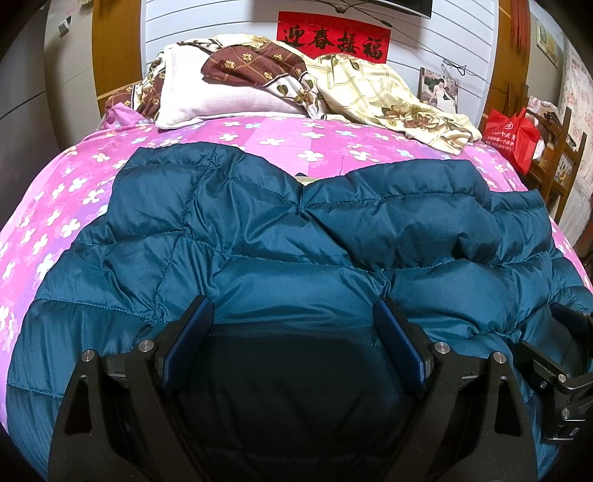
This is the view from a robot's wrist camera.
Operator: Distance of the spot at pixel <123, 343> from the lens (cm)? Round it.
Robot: Approximately 9 centimetres
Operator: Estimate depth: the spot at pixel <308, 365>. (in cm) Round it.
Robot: Approximately 9 centimetres
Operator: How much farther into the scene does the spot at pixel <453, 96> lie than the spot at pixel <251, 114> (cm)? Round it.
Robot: Approximately 25 centimetres
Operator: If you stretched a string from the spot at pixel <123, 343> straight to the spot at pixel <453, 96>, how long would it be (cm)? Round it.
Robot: Approximately 139 centimetres
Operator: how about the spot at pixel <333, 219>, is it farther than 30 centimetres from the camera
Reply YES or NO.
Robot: NO
